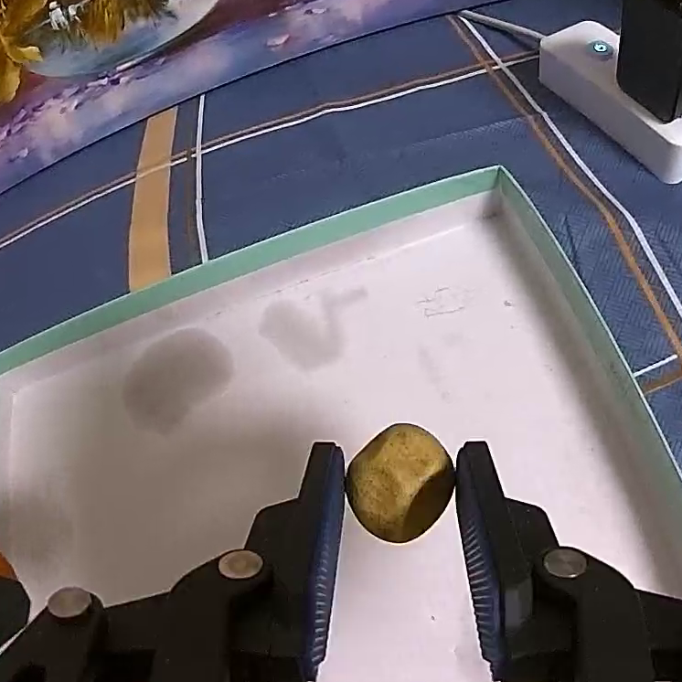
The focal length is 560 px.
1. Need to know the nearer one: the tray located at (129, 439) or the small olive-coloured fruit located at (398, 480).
the small olive-coloured fruit
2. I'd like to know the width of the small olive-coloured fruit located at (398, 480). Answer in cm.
2.4 cm
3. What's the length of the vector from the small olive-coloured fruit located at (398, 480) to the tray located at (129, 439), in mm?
174 mm
